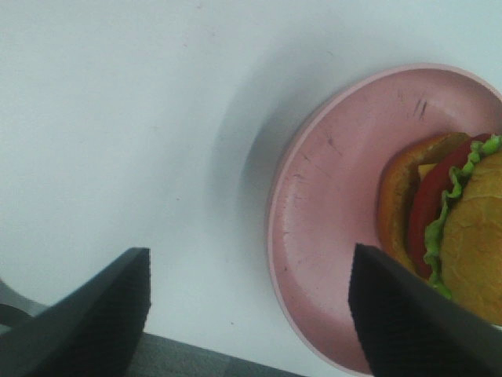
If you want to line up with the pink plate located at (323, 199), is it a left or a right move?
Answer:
Right.
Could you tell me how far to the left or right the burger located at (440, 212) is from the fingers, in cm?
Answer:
11.0cm right.
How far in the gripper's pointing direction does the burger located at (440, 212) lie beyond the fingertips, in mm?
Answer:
99mm.
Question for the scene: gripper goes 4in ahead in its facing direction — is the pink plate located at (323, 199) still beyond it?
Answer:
Yes.
